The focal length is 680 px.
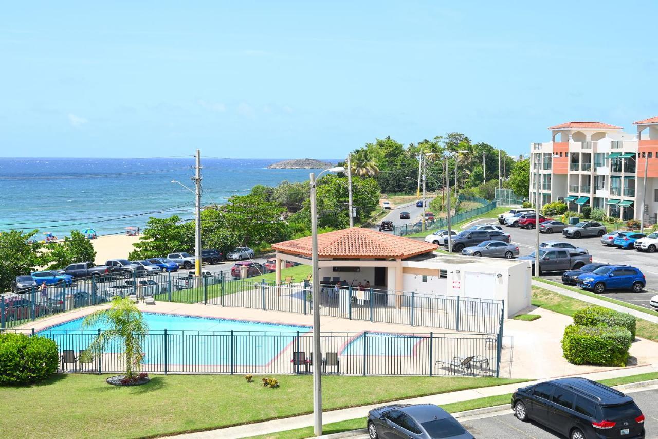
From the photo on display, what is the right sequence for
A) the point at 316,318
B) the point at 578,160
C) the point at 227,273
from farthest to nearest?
the point at 578,160 > the point at 227,273 > the point at 316,318

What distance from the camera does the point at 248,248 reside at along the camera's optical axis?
6356 cm

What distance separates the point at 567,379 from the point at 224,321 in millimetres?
19493

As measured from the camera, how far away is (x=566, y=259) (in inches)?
1748

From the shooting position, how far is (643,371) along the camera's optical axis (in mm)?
23938

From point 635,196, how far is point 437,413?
57.6 metres

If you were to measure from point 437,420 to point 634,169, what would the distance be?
59.6 meters

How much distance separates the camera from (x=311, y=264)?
125 ft

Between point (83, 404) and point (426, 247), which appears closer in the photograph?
point (83, 404)

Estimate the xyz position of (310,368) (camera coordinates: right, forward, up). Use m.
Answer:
(-0.64, 23.81, -5.20)

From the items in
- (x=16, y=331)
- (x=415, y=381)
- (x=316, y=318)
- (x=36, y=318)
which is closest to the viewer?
(x=316, y=318)

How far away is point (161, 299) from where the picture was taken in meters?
39.1

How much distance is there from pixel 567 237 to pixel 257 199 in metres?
30.0

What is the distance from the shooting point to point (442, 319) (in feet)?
104

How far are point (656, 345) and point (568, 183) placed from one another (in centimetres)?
5379

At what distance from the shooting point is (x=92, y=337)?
96.3ft

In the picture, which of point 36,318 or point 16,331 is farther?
point 36,318

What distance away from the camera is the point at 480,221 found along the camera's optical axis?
73.7 metres

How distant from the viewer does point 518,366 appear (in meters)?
25.0

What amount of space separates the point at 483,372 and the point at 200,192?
30263 mm

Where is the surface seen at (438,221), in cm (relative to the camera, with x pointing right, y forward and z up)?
(1173, 7281, -19)

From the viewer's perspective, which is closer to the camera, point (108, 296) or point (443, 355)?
point (443, 355)

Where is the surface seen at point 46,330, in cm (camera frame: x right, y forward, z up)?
(-1364, 3284, -536)
